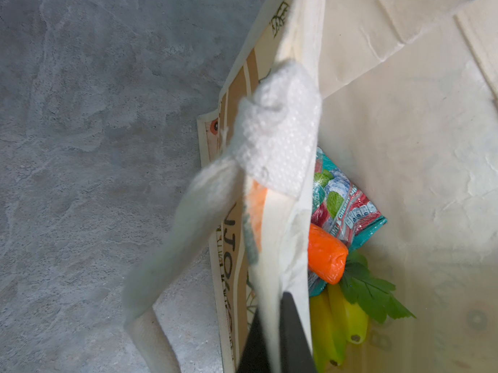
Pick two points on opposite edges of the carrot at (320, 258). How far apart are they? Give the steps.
True size ≈ 3.7 cm
Opposite edges: (312, 271), (335, 237)
Size in pixels = √((335 - 312)² + (271 - 237)²) = 41 px
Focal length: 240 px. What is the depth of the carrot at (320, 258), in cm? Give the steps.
Distance from the camera = focal length × true size / size in pixels = 240 × 3.7 / 41 = 21.7 cm
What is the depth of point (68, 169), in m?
0.28
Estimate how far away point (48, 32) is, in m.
0.30
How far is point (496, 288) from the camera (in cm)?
21.5
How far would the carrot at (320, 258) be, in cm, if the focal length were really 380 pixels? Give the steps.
Distance from the camera = focal length × true size / size in pixels = 380 × 3.7 / 41 = 34.3 cm
